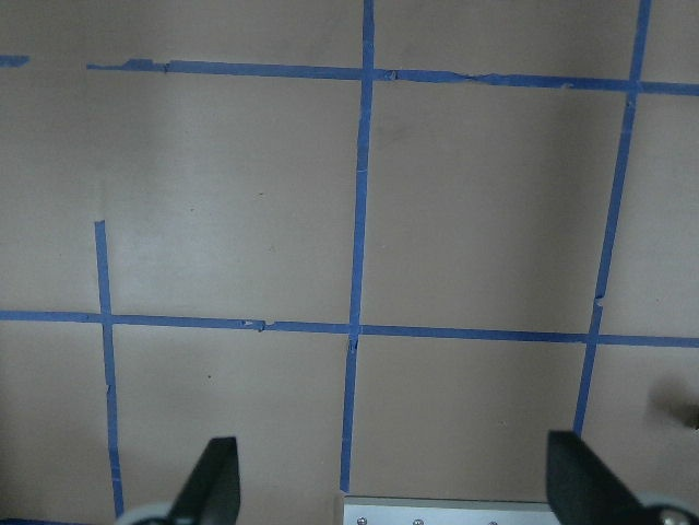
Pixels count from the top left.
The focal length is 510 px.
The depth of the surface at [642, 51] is 44.7 cm.
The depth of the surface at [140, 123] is 46.4 cm.
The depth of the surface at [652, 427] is 53.0 cm.
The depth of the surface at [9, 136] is 46.7 cm.
